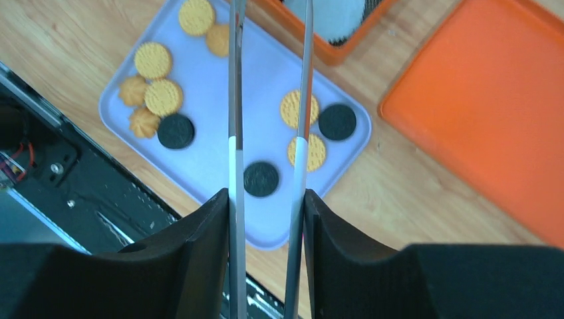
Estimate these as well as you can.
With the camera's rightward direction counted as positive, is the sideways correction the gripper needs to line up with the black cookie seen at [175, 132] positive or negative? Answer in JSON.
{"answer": "negative"}
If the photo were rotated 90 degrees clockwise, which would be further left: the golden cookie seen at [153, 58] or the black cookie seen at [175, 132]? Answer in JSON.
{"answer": "the black cookie"}
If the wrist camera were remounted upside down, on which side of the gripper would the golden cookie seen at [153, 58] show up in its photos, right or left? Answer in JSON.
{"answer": "right"}
